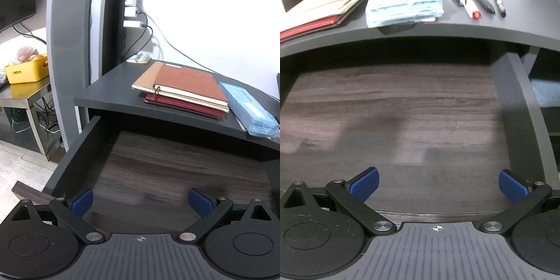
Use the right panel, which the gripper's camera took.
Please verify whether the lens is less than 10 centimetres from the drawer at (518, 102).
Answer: Nope
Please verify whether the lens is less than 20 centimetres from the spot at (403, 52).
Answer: Nope
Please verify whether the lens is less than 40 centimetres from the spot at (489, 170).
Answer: Yep
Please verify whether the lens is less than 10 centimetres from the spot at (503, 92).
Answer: Nope
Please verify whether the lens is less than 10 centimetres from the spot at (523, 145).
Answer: Nope
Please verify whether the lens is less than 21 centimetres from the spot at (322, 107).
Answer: Nope
